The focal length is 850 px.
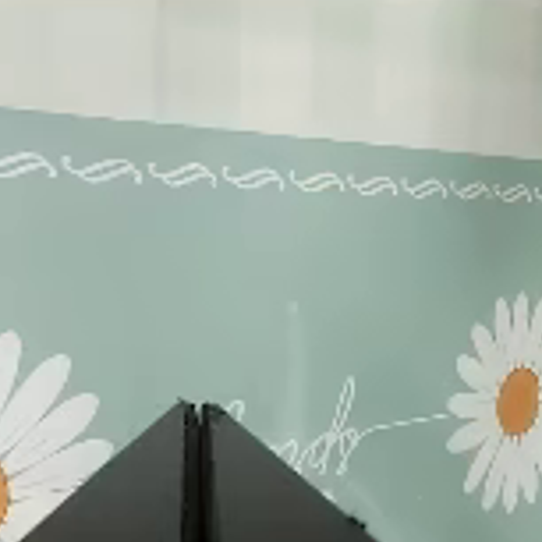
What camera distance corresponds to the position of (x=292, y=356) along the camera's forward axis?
0.367m

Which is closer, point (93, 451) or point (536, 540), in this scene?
point (93, 451)

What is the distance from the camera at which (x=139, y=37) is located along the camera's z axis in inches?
12.32

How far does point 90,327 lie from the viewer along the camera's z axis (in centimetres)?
30.6

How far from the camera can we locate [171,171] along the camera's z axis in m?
0.325

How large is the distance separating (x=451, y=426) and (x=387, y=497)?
5.4 centimetres

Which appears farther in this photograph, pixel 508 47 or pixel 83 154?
pixel 508 47

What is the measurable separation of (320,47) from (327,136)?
0.122 feet

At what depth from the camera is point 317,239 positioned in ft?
1.223

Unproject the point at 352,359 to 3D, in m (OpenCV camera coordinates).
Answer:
(0.037, 0.040, 0.390)

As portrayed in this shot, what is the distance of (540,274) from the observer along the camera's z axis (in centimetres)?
47.6

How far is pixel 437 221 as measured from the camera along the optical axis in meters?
0.421

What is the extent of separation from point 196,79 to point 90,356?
0.113 m

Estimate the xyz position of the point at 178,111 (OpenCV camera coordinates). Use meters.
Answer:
(-0.035, -0.061, 0.325)

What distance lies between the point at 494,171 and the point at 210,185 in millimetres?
177

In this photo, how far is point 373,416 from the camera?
0.400 meters

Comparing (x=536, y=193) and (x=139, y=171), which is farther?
(x=536, y=193)

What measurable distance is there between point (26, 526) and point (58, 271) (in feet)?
0.299

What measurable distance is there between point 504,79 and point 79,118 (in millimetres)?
242

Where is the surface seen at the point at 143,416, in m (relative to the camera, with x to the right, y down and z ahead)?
(-0.049, 0.056, 0.321)

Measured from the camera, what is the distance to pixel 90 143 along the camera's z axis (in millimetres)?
302
